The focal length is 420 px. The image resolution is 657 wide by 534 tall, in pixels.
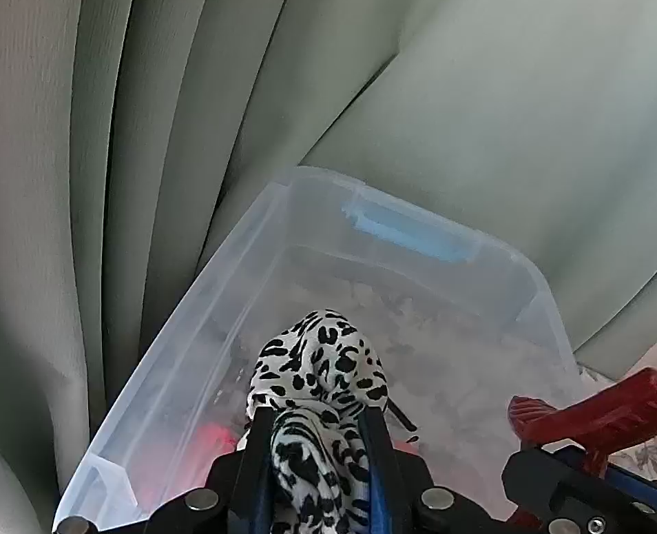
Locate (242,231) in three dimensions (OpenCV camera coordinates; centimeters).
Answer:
(-4.7, -2.0, 22.9)

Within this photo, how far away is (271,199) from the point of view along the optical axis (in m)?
0.26

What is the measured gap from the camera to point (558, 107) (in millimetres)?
295

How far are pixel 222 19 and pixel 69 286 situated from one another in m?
0.22

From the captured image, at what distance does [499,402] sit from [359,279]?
21.7cm

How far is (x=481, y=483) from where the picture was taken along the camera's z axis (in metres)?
0.32

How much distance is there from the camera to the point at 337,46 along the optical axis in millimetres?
307

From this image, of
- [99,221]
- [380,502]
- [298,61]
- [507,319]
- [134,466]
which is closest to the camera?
[380,502]

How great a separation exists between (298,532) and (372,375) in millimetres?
57

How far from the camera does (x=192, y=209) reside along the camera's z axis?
1.259ft

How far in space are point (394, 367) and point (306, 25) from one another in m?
0.32

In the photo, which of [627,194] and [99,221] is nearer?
[99,221]

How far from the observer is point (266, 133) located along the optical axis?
1.196 ft

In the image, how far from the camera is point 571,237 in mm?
376

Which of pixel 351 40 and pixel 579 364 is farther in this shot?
pixel 579 364

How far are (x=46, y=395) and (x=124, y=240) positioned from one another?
0.14m

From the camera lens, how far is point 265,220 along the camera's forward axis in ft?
0.86

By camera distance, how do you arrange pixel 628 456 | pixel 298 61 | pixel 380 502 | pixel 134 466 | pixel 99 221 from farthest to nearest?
pixel 628 456 > pixel 298 61 > pixel 99 221 > pixel 134 466 > pixel 380 502

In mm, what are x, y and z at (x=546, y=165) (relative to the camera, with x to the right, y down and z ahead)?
(195, -95, 335)

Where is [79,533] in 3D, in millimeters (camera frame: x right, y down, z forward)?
(-46, 47, 55)

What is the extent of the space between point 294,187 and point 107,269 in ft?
0.54

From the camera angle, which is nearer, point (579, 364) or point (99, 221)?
point (99, 221)

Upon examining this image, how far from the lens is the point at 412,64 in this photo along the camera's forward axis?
0.29 metres
